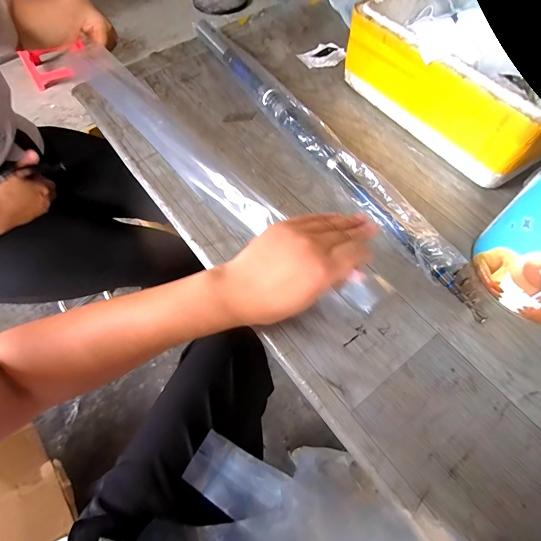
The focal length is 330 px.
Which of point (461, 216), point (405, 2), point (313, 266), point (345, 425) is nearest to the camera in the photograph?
point (313, 266)

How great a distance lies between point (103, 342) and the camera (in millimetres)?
268

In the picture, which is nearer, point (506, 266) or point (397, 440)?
point (397, 440)

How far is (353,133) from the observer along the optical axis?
1.485 feet

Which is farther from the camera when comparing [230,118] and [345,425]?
[230,118]

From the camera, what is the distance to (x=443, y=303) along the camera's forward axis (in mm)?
335

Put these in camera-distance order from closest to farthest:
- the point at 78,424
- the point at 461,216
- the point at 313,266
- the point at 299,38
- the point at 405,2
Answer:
the point at 313,266, the point at 461,216, the point at 405,2, the point at 299,38, the point at 78,424

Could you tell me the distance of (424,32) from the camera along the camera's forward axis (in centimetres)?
44.2

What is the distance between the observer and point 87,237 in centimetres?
68.7

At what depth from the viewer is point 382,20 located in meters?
0.404

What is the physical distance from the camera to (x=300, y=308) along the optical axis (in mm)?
271

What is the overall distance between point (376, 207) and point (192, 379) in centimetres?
37.1

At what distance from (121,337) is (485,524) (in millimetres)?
313

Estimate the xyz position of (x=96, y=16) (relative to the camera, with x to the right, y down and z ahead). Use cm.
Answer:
(-28.3, -41.3, 53.7)

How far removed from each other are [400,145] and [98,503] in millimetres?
609

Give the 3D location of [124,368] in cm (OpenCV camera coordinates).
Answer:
(-12.8, 8.6, 29.0)

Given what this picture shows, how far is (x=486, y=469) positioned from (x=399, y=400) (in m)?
0.080

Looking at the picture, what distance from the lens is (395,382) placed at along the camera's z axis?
0.973 feet

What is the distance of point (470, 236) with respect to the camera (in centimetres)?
37.2

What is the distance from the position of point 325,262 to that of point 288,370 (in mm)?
113

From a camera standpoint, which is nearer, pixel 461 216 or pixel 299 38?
pixel 461 216

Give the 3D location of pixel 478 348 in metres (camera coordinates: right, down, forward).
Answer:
(0.195, 0.073, 0.310)

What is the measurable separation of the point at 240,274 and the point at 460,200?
0.296 m
